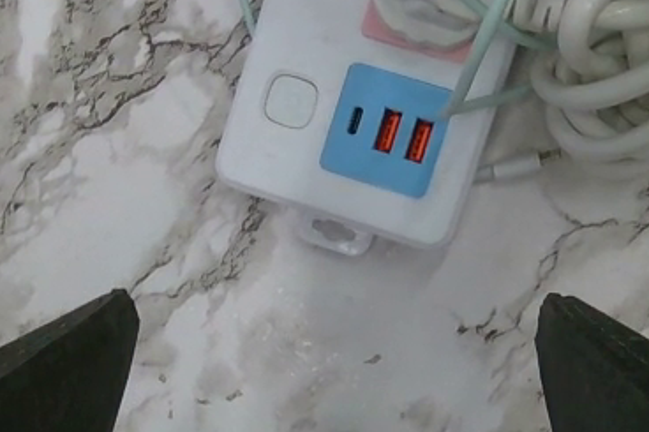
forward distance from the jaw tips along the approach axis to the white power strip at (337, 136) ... 7 cm
